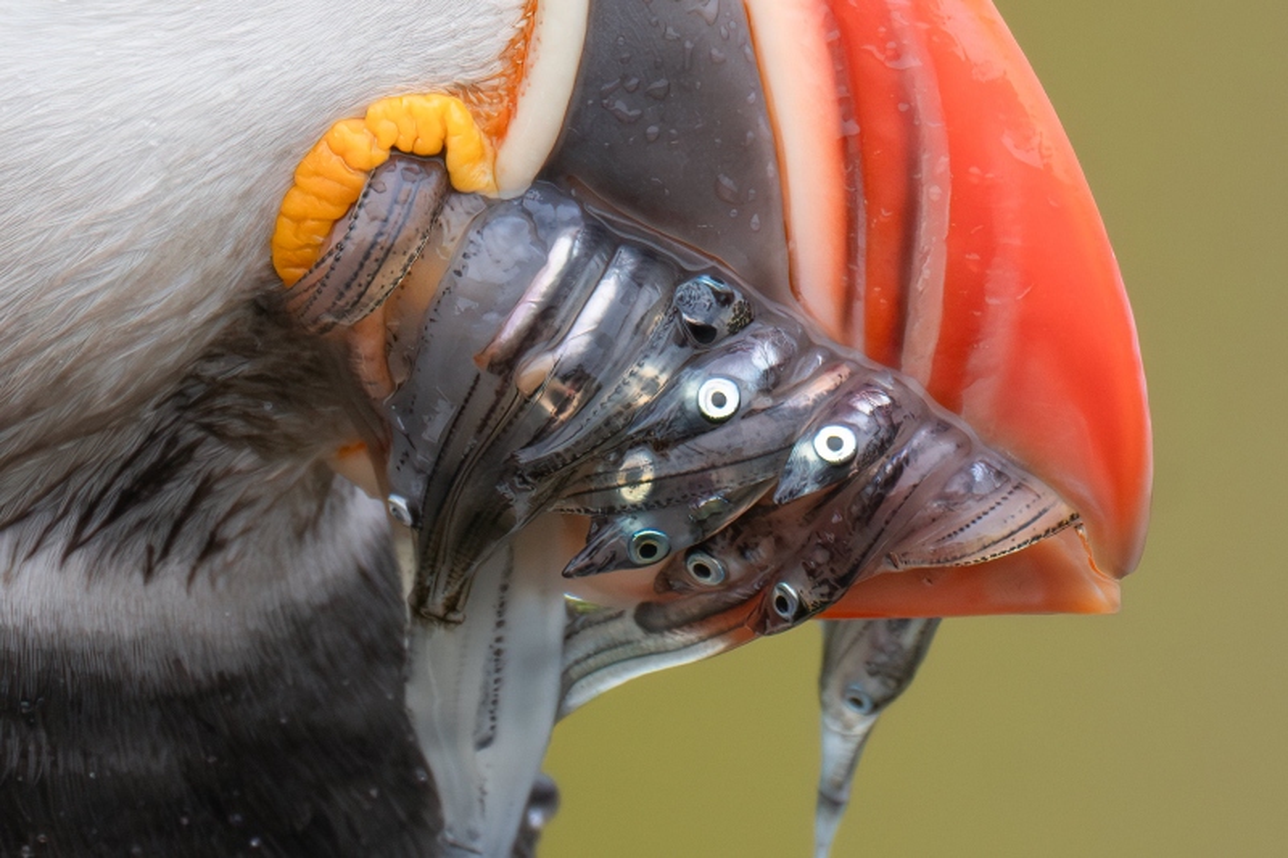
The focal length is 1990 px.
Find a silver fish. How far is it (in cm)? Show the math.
Pixel: (858, 701)
Endpoints: (815, 857), (886, 620)
Apparent size = sqrt((886 - 815)**2 + (857 - 620)**2) = 247 px
True size ~ 1.4 cm
Distance = focal length * true size / apparent size = 1990 * 1.4 / 247 = 11.3 cm
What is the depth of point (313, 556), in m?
0.11
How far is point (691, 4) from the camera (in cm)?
8.7
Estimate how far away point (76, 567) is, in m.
0.10
